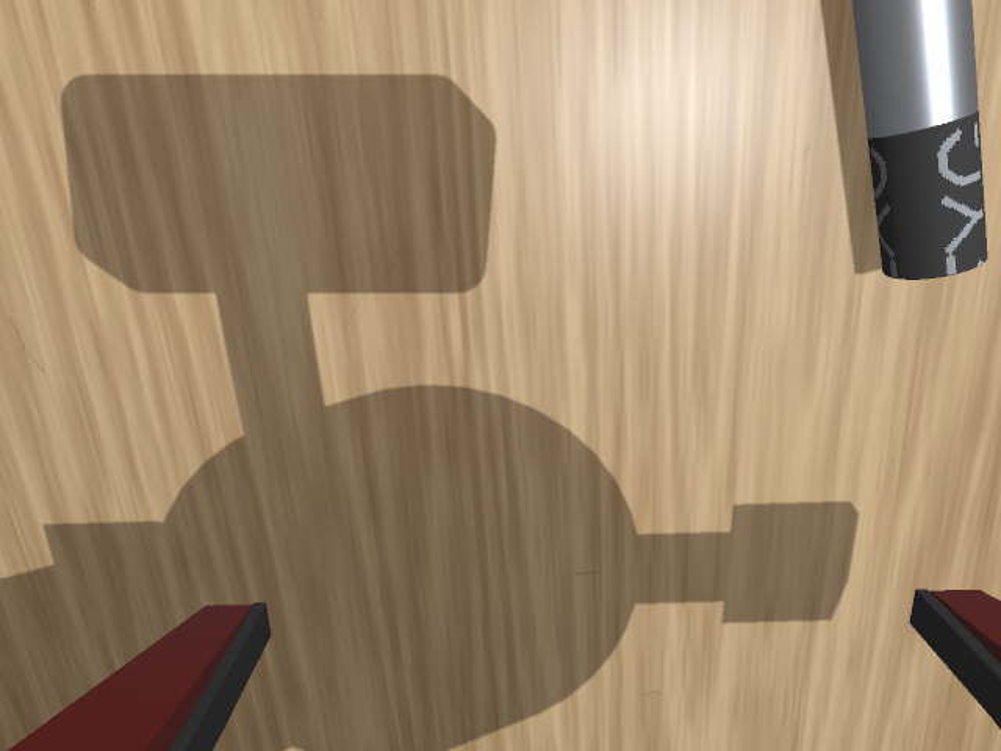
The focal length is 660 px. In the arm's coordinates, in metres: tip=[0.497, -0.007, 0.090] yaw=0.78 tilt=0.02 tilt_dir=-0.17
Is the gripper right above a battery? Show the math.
Battery: at (923, 135)
Going straight down, the gripper lands at: (570, 526)
Gap right in the picture ≈ 0.049 m
Gap up in the picture ≈ 0.071 m
Picture right, in the arm's axes = (cos(yaw), sin(yaw)) = (cos(0.78), sin(0.78)) = (0.711, 0.703)
Picture up, in the arm's axes = (-sin(yaw), cos(yaw)) = (-0.703, 0.711)
Move = gap right · picture right + gap up · picture up = 0.049 · (0.711, 0.703) + 0.071 · (-0.703, 0.711) = (-0.015, 0.085) m
Target = tip + move = (0.497, -0.007) + (-0.015, 0.085) = (0.482, 0.078) m
Length of the move = √((-0.015)² + 0.085²) = 0.086 m
Lined up (within 0.02 m)? 0.086 ≥ 0.02, so no
